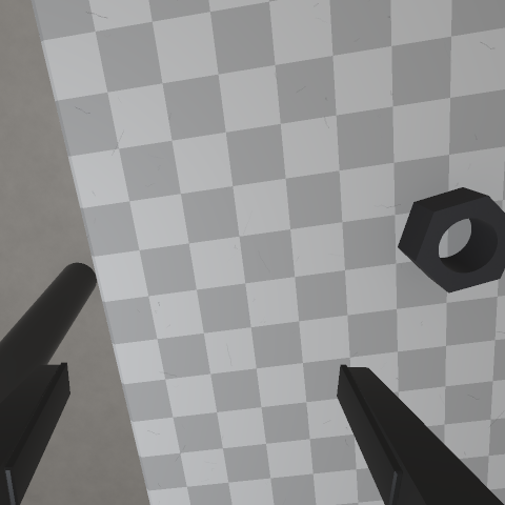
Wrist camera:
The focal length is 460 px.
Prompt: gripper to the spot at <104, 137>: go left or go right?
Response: left

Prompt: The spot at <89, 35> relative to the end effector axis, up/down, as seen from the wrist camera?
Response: up 83 mm

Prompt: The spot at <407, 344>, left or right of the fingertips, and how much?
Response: right 104 mm

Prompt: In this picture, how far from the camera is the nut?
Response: about 206 mm

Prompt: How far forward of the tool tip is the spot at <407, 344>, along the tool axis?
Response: about 121 mm

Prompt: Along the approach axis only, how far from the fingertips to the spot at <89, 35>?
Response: about 124 mm

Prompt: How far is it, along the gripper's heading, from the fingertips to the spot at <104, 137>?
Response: about 123 mm

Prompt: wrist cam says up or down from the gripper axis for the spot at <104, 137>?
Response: up

